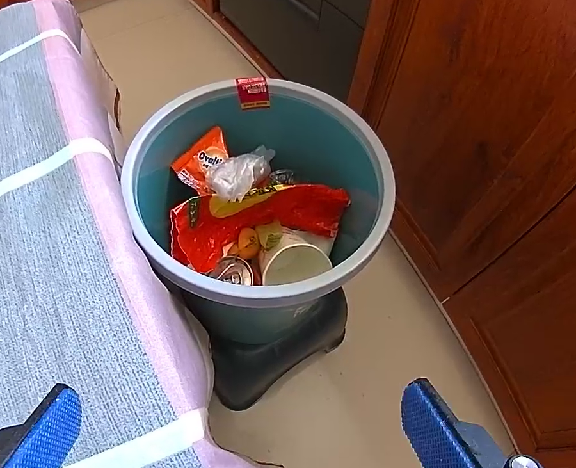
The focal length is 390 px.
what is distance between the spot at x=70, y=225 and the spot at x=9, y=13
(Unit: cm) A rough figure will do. roughly 40 cm
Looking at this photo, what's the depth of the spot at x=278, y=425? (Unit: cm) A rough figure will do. About 62 cm.
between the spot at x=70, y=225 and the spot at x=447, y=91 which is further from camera The spot at x=447, y=91 is further away.
